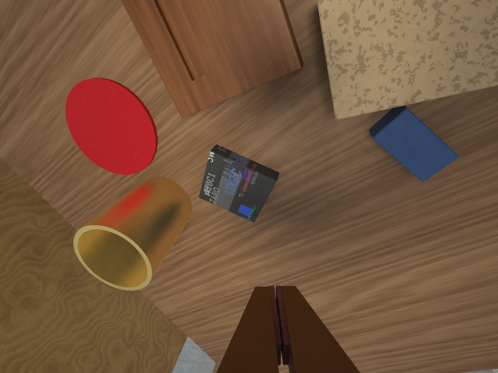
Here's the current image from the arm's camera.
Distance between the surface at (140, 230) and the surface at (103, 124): 12.1 cm
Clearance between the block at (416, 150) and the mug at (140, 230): 18.5 cm
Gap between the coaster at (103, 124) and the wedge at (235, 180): 5.5 cm
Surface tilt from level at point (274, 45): 0 deg
